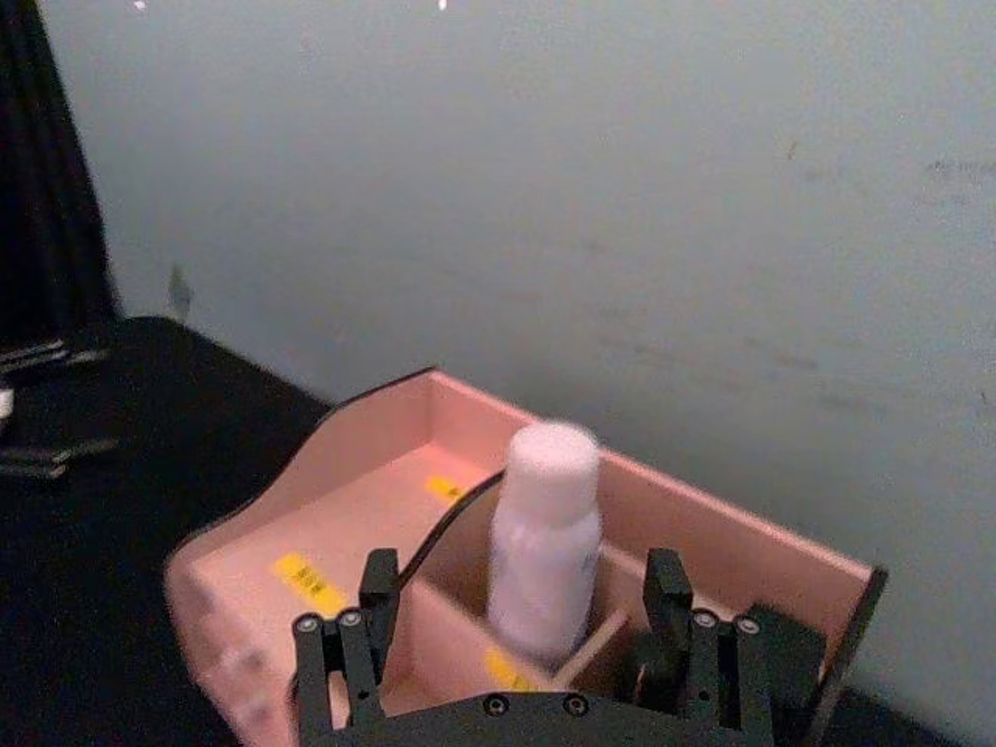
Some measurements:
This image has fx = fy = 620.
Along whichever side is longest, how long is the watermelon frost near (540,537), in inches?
Somewhere around 4.1 in.
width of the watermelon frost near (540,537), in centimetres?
Best guess: 4.5 cm.
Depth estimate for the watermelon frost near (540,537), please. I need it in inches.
Estimated at 9.1 in.
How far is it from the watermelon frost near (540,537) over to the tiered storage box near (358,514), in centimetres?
They're about 16.0 cm apart.
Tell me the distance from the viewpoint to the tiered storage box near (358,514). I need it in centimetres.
Around 35.7 cm.
